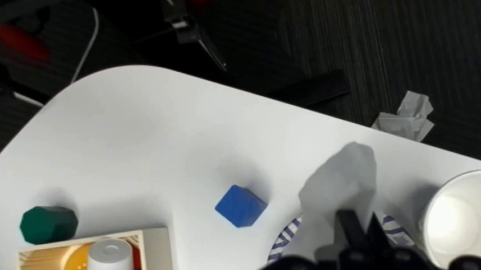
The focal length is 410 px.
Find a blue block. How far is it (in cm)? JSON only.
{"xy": [239, 206], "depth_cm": 37.9}
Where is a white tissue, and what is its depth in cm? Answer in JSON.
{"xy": [339, 187], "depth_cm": 17.6}
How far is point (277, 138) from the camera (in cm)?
44.4
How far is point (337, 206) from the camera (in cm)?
17.4
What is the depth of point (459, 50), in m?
1.199
